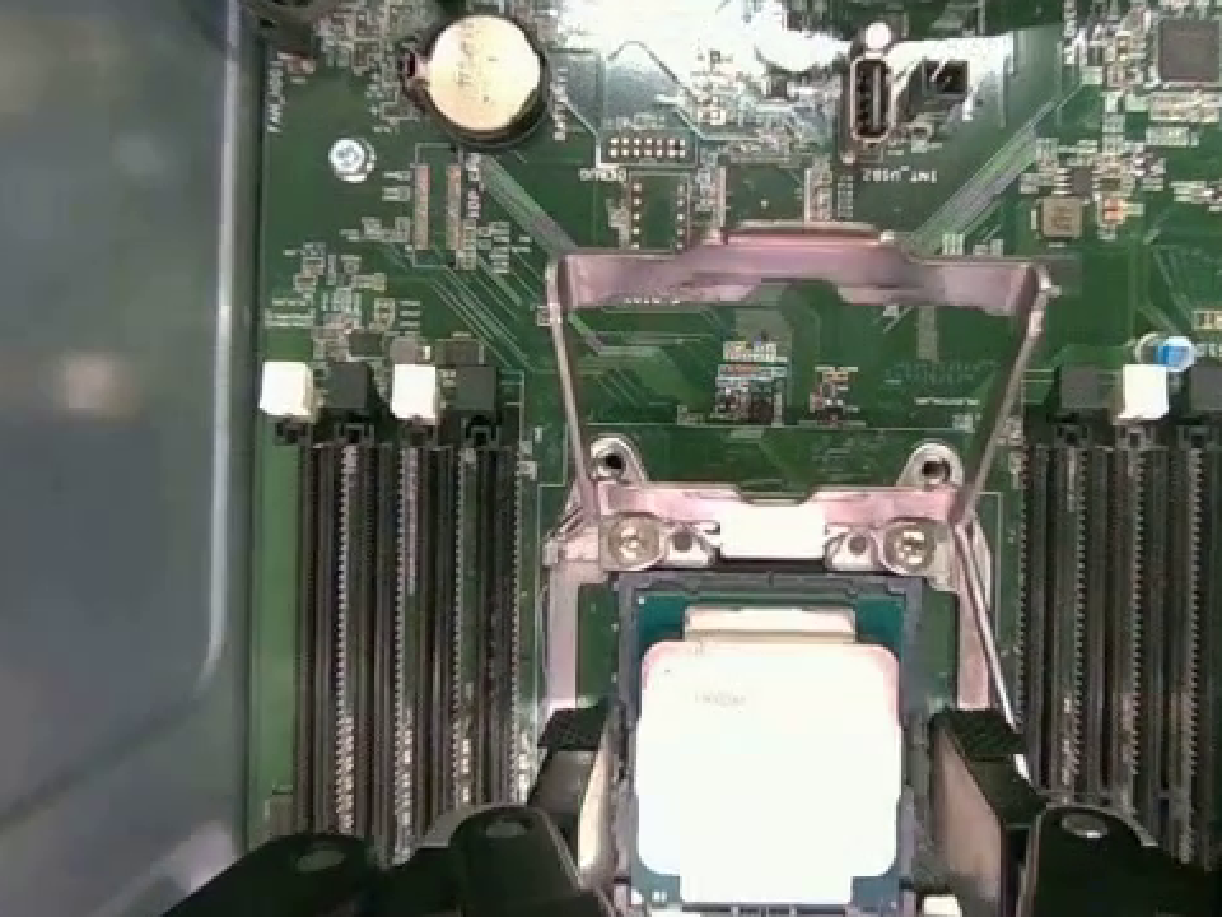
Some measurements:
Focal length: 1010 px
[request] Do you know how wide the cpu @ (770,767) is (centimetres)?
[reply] The cpu @ (770,767) is roughly 4.3 cm across.
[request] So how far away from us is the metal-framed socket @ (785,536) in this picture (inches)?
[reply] Relative to the camera, the metal-framed socket @ (785,536) sits at a depth of 6.7 in.
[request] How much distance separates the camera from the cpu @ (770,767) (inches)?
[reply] The cpu @ (770,767) is at a depth of 6.2 in.
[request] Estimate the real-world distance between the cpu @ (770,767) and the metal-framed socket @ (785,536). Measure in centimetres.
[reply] Taking depth into account, the cpu @ (770,767) and the metal-framed socket @ (785,536) are 3.7 cm apart.
